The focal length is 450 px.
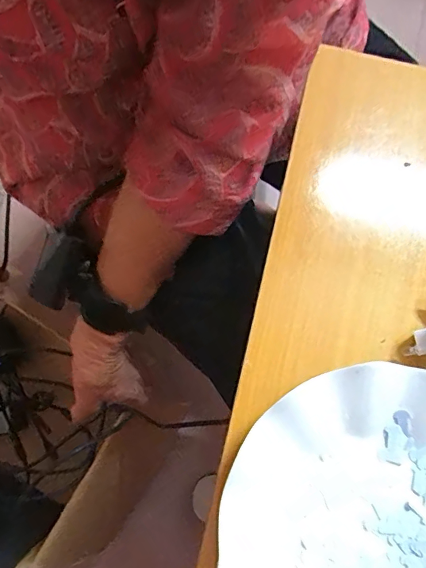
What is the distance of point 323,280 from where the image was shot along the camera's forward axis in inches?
11.91

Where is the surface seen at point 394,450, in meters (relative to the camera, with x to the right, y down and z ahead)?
(0.108, 0.100, 0.262)

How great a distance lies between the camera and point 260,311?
0.964ft

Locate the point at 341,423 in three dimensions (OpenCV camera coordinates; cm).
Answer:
(7.6, 8.4, 26.1)

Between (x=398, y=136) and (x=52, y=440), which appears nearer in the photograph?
(x=398, y=136)

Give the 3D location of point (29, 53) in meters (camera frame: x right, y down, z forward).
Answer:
(-0.119, -0.146, 0.314)

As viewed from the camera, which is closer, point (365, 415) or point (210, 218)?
point (365, 415)

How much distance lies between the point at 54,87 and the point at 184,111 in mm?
104

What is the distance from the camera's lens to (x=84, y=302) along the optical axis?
15.43 inches

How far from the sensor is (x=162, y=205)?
1.094ft

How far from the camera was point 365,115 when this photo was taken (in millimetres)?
343

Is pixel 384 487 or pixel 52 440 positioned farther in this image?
pixel 52 440

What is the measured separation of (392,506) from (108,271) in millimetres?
272

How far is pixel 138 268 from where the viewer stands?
14.35 inches

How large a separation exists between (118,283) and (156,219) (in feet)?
0.23

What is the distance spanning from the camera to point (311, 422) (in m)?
0.26

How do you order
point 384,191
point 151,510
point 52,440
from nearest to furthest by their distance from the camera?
point 384,191
point 52,440
point 151,510

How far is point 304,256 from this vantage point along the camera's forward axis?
307mm

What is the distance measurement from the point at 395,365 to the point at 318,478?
0.260ft

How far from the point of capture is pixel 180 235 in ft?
1.15

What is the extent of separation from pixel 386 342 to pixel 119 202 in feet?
0.72

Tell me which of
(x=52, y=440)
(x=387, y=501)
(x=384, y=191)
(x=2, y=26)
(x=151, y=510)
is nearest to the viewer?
(x=387, y=501)

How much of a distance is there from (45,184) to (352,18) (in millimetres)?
302
